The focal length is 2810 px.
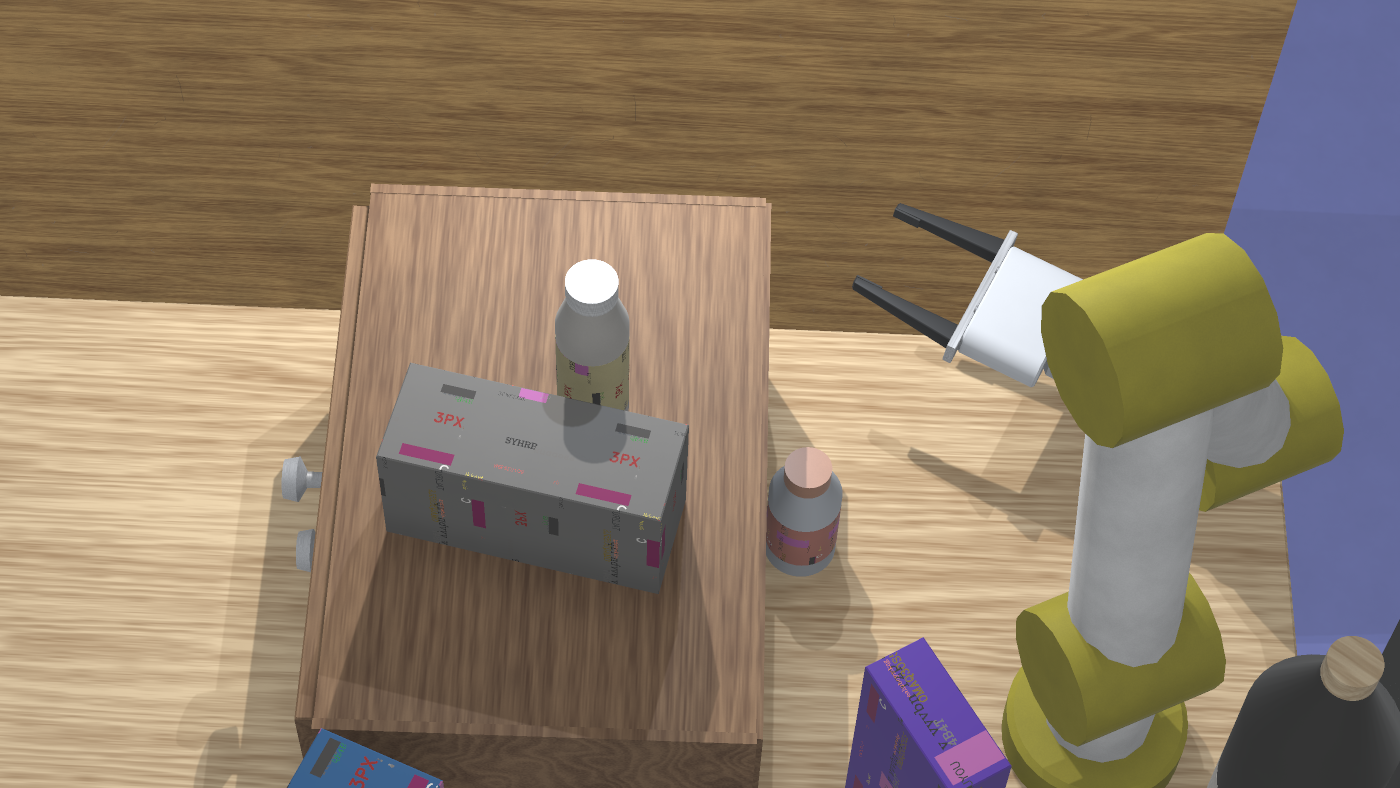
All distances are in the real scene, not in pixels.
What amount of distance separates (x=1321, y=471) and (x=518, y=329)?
4.572ft

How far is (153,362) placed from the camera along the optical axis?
1909 mm

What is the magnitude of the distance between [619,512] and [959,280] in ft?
2.507

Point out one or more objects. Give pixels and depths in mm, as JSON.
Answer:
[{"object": "bottle", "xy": [803, 513], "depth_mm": 1771}]

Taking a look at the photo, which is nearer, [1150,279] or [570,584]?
[1150,279]

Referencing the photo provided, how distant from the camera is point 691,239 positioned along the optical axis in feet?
5.736

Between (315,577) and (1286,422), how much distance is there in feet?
1.976

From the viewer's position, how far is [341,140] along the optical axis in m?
2.121

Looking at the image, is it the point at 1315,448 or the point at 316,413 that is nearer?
the point at 1315,448

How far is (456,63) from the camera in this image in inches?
80.23

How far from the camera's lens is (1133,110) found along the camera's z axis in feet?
6.749

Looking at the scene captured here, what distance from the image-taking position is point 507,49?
2.022 m

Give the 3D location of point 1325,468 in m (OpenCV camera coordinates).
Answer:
(0.642, 0.076, 2.881)

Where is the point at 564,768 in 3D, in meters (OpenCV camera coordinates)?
(-0.077, 0.213, 1.600)

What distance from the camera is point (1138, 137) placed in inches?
82.05

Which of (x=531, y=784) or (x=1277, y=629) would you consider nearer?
(x=531, y=784)

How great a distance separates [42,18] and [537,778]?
73.6 centimetres

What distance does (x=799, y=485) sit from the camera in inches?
69.07
